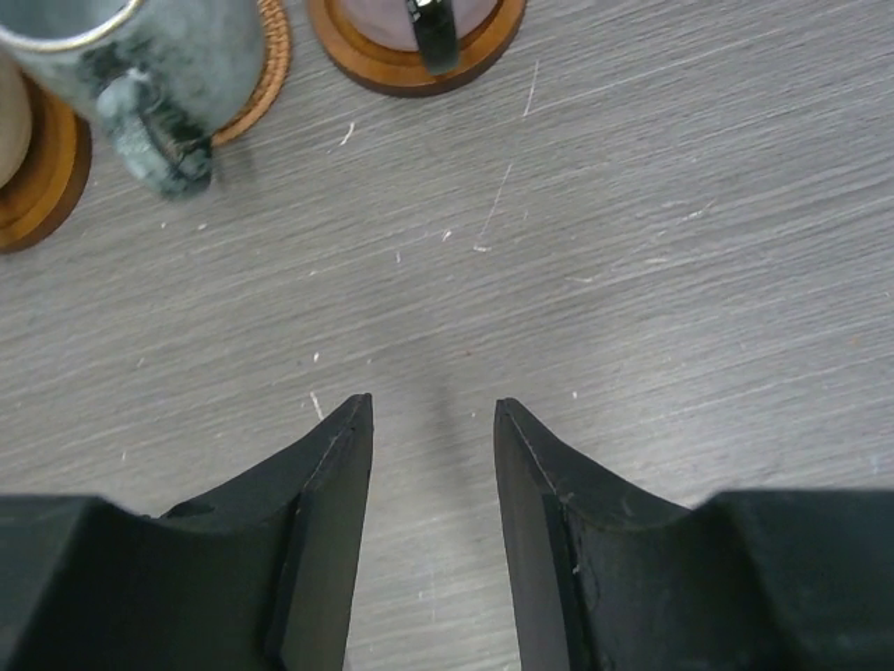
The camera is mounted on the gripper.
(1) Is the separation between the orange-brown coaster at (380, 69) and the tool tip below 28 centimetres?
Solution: Yes.
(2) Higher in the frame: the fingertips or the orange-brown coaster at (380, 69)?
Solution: The orange-brown coaster at (380, 69).
